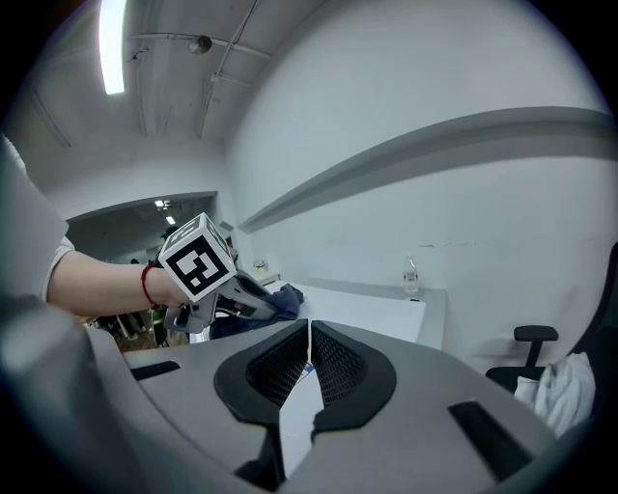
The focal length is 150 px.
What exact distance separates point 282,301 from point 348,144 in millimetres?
776

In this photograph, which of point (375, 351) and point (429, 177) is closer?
point (375, 351)

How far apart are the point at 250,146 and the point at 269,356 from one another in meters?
1.855

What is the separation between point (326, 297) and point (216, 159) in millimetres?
2767

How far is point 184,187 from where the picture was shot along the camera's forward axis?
164.8 centimetres

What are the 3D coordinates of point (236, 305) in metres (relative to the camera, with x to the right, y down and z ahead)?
(-0.106, 0.080, 0.188)

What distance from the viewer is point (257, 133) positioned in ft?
3.964

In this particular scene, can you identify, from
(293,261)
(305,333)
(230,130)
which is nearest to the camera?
(305,333)

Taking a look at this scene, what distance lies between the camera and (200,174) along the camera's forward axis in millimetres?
1783

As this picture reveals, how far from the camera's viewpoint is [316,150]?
0.783 m

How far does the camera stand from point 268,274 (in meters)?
1.708

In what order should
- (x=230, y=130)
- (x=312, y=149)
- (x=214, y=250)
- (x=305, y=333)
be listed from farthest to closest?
(x=230, y=130)
(x=312, y=149)
(x=214, y=250)
(x=305, y=333)

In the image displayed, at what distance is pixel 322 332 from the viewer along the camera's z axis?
0.087 meters

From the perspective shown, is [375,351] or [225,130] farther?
[225,130]

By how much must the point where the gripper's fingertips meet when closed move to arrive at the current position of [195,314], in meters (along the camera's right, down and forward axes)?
(-0.140, 0.030, 0.043)

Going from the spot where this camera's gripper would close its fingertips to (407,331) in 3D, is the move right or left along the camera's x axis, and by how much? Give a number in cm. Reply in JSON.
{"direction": "right", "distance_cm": 12.8}

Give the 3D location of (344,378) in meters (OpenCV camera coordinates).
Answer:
(0.019, 0.071, 0.064)

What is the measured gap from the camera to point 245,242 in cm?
210.7

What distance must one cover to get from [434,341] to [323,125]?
3.706 feet

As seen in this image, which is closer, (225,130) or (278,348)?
(278,348)

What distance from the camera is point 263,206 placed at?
1349 mm

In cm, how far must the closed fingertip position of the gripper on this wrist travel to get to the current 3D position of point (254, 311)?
13.3

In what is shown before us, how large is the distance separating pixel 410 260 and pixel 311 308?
53.2cm

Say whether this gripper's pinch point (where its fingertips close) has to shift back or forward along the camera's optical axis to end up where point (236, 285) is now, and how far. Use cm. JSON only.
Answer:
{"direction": "forward", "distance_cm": 9.4}

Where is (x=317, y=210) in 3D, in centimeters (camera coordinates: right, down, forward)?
(5.0, -28.8, 106.9)

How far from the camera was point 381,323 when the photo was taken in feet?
0.591

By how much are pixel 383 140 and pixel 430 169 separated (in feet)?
0.854
